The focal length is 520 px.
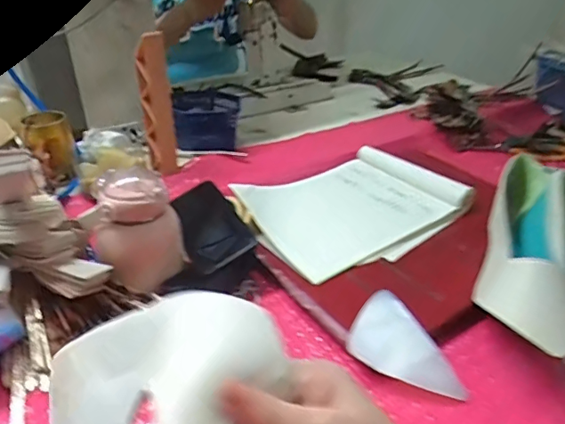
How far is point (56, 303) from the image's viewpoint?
1.713ft

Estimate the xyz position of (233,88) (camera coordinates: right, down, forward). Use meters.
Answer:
(-0.106, -0.266, 1.116)

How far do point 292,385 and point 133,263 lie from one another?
0.35 m

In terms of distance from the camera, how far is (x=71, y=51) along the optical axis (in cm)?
81.3

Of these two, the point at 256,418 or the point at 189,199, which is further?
the point at 189,199

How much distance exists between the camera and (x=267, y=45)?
1.09 m

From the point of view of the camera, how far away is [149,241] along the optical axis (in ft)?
1.86

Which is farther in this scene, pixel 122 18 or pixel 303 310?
pixel 122 18

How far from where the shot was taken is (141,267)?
56.2cm

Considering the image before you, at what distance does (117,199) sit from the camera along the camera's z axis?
531 millimetres

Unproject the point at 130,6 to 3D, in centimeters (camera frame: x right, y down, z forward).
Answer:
(-24.8, -33.4, 84.1)

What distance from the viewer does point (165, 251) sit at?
586mm

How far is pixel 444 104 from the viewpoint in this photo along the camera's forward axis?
1.02 meters

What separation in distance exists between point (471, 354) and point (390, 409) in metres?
0.11

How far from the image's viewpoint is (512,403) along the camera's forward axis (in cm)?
45.1

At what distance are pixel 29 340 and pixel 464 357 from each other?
1.394 feet

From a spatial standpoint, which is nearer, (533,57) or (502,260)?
(502,260)

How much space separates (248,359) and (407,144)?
0.77 meters

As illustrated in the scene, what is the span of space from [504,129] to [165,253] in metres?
0.76

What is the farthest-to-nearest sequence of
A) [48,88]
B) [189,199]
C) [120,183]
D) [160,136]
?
1. [189,199]
2. [48,88]
3. [160,136]
4. [120,183]

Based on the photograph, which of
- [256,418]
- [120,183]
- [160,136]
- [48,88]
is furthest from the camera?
[48,88]

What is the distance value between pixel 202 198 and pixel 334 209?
0.42 metres

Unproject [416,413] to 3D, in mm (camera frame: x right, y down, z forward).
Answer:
(117, 176, 451)
